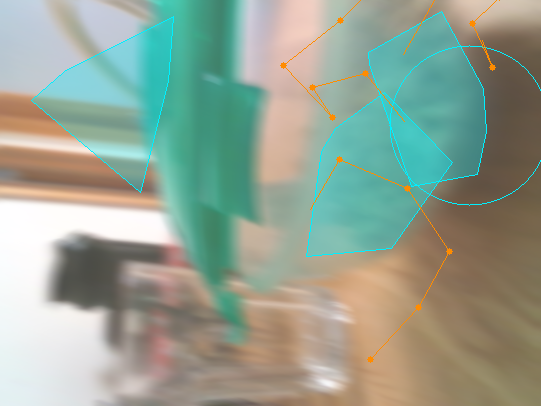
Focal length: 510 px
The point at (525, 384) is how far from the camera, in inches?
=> 7.5
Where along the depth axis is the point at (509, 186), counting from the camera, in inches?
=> 8.1
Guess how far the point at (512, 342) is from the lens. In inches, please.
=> 7.8
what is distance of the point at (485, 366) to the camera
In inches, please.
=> 8.3
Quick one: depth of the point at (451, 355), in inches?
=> 9.1
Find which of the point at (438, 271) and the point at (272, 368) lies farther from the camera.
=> point at (272, 368)
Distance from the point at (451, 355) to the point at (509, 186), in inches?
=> 3.2
